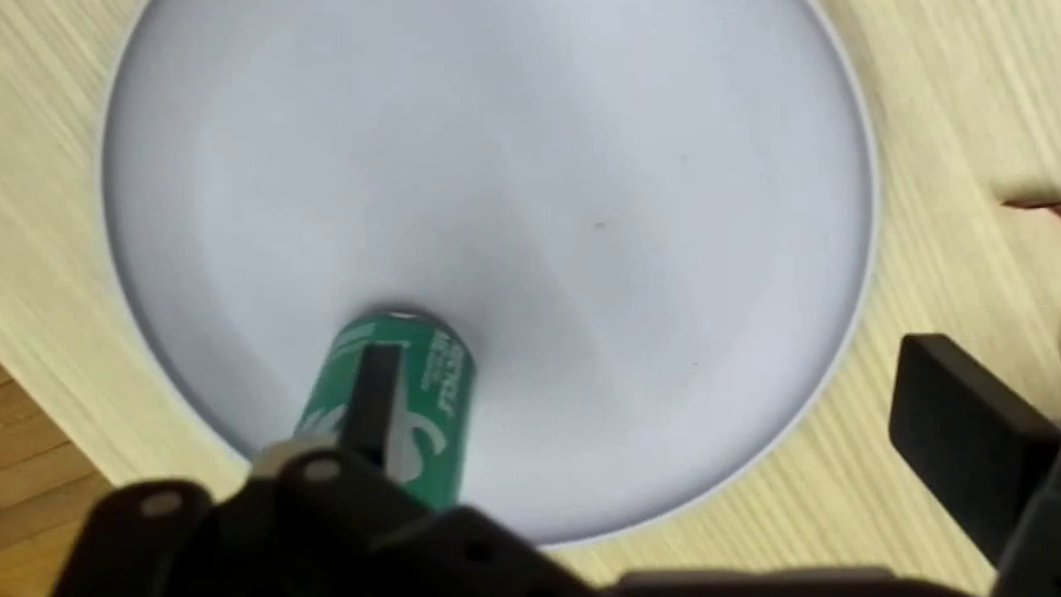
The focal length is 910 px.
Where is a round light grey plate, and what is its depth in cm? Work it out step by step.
Pixel: (490, 147)
Edges: (122, 55), (863, 285)
Apparent size = √((863 − 122)² + (285 − 55)²) = 776 px
Actual size ≈ 25.8 cm
Depth = focal length × actual size ÷ apparent size = 910 × 25.8 ÷ 776 = 30.3 cm
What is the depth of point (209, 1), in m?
0.290
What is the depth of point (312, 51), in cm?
29.8
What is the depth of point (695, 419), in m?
0.343
